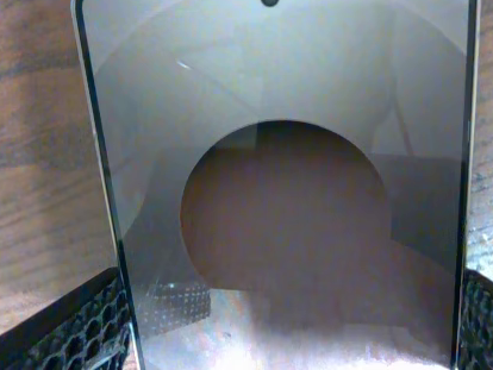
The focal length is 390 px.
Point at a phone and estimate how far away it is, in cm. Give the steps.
Location: (280, 77)
Edges: (100, 170), (469, 161)
Apparent size = √((469 − 100)² + (170 − 161)²) = 369 px
Physical size ≈ 7.9 cm
Distance = focal length × physical size / apparent size = 390 × 7.9 / 369 = 8.3 cm
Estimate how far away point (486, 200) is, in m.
0.091
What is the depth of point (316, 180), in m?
0.083
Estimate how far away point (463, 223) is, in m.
0.086
